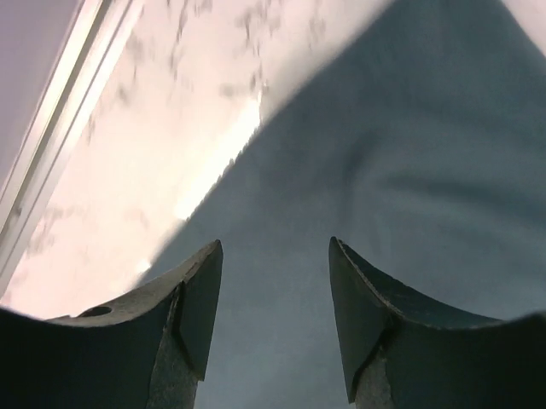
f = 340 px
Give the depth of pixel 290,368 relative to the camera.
24.2 centimetres.
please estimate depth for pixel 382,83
15.8 centimetres.
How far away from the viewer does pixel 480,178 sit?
17.0 centimetres.
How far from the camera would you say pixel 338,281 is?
12.7 centimetres.
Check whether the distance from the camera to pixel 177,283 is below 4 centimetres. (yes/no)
No.
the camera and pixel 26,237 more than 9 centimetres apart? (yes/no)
Yes.
